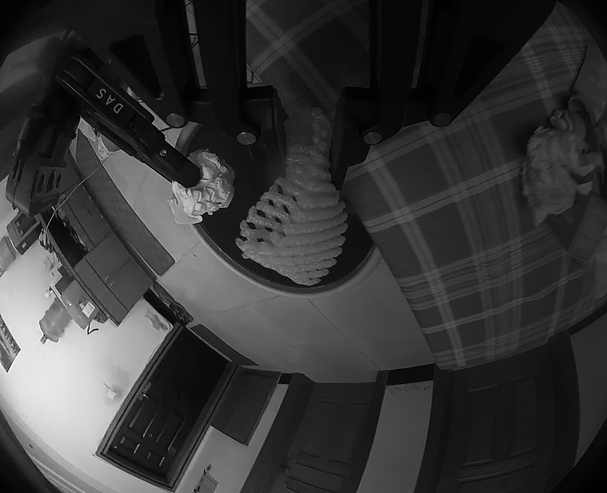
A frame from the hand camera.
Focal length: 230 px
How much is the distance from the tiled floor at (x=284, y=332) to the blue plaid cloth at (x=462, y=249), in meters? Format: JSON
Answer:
{"estimate_m": 1.528}
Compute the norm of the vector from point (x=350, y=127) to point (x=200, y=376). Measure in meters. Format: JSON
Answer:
{"estimate_m": 2.915}
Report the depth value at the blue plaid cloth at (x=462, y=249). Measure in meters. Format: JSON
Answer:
{"estimate_m": 0.161}
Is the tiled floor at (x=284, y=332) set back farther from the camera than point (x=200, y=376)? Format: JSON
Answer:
{"estimate": false}
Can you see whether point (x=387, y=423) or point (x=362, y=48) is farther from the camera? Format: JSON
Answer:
{"estimate": "point (x=387, y=423)"}
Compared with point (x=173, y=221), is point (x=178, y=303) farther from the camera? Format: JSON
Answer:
{"estimate": true}
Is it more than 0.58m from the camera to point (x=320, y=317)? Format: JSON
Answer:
{"estimate": true}
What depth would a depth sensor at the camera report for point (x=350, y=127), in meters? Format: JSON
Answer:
{"estimate_m": 0.071}
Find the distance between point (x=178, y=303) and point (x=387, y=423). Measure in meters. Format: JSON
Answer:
{"estimate_m": 1.987}
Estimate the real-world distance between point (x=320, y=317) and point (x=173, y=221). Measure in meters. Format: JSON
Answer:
{"estimate_m": 0.995}
